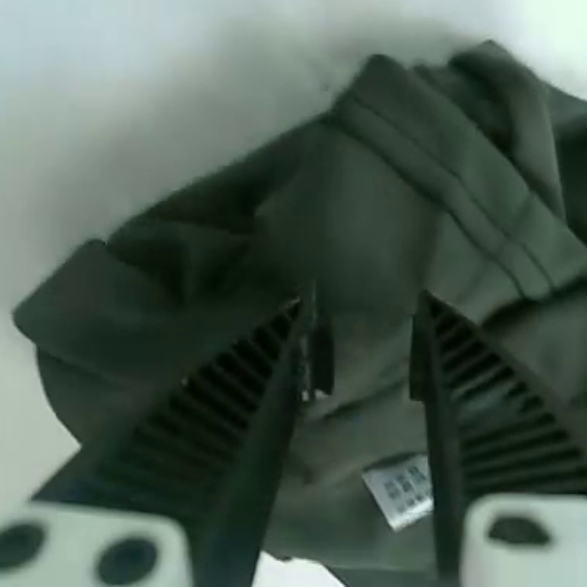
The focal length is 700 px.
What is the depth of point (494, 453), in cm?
8.9
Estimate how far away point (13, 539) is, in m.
0.072
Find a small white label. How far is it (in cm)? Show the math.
Pixel: (400, 487)
Edge pixels: (394, 466), (411, 522)
Size in the image = sqrt((411 - 394)^2 + (522 - 466)^2) = 59 px
Actual size ≈ 1.3 cm
Distance from the camera = focal length * actual size / size in the image = 700 * 1.3 / 59 = 15.4 cm
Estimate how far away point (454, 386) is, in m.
0.104
